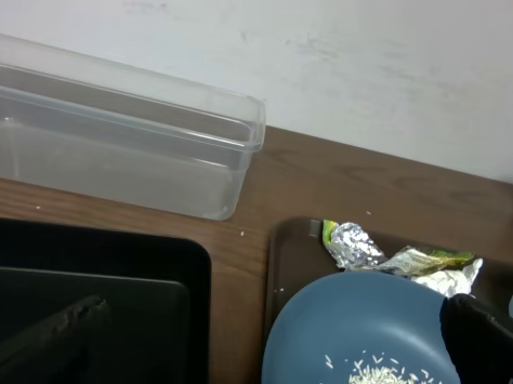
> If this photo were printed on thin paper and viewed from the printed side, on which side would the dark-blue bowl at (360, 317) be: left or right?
right
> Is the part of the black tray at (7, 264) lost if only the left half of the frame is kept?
no
